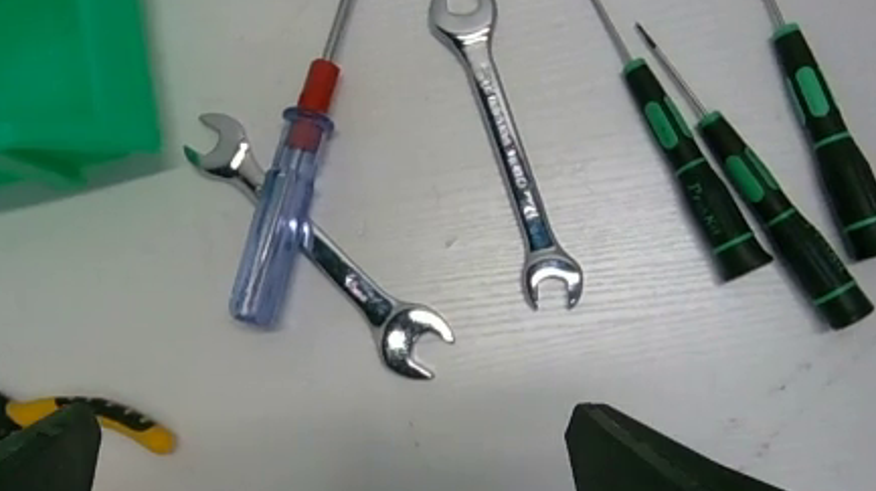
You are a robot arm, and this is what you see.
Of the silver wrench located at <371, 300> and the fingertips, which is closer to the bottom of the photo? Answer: the fingertips
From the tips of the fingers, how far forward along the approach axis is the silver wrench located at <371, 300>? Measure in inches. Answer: 5.8
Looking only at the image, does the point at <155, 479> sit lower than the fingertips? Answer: yes
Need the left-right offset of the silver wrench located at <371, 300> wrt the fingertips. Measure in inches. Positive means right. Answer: 0.7
